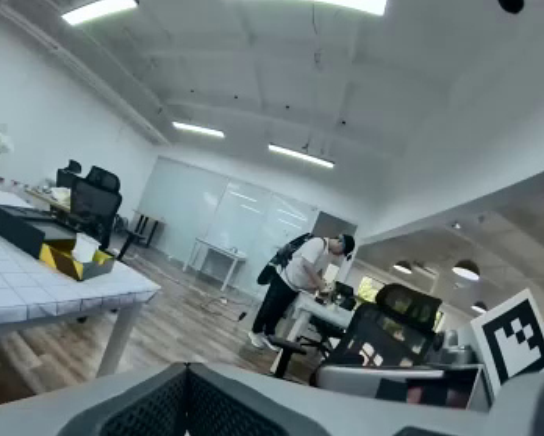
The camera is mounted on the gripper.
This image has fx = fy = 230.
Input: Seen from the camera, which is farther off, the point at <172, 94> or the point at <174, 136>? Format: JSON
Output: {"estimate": "point at <174, 136>"}
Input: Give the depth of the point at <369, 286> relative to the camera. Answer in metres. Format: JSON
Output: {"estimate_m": 5.25}
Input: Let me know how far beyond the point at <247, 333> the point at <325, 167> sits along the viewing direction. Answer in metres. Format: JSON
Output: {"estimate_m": 2.78}
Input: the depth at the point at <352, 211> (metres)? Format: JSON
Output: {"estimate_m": 5.39}
